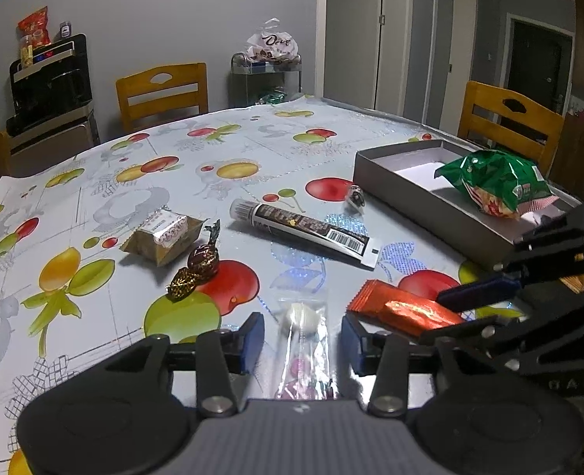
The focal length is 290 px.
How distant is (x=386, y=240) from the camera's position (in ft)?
0.792

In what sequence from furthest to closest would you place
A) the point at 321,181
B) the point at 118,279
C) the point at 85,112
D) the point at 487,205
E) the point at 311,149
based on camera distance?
1. the point at 85,112
2. the point at 311,149
3. the point at 321,181
4. the point at 487,205
5. the point at 118,279

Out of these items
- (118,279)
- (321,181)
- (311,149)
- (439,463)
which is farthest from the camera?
(311,149)

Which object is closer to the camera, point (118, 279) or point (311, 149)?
point (118, 279)

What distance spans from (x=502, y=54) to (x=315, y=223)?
4196mm

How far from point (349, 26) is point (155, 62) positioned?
1881 millimetres

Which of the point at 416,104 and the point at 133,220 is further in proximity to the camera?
the point at 416,104

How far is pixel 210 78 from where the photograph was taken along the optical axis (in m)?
1.307

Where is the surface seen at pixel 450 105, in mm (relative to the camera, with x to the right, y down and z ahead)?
(1836, -1569, 2754)

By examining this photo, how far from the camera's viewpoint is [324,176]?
0.344m

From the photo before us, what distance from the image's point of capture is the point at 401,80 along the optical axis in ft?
6.633

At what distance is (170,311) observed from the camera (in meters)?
0.180

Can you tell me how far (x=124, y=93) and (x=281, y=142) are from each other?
3.383ft

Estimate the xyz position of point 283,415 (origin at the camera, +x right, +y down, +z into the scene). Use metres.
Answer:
(-0.002, 0.039, 0.054)

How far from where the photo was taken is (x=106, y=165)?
0.416 meters

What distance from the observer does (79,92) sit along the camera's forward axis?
891 mm

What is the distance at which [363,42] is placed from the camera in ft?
6.843

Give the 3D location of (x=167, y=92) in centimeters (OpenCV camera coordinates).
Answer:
(-60.0, -70.0, 117.5)

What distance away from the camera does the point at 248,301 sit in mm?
189

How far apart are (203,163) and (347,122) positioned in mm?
323

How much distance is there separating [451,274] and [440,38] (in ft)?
10.852

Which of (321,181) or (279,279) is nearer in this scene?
(279,279)

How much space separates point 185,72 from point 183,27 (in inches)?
11.19
